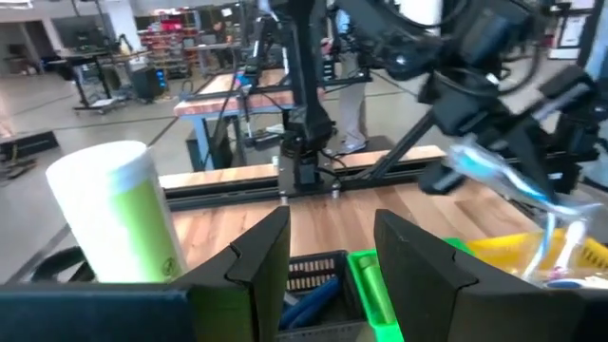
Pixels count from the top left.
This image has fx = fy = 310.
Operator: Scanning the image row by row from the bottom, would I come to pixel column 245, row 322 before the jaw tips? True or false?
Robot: True
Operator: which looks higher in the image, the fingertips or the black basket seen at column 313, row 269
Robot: The fingertips
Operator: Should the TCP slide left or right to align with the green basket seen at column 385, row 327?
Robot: Right
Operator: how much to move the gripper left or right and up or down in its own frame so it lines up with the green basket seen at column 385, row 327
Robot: Right by 2.8 in, then down by 8.0 in
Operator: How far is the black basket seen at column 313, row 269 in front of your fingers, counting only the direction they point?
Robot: 10.0 in
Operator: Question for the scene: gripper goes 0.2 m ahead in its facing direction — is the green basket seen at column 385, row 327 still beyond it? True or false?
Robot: False
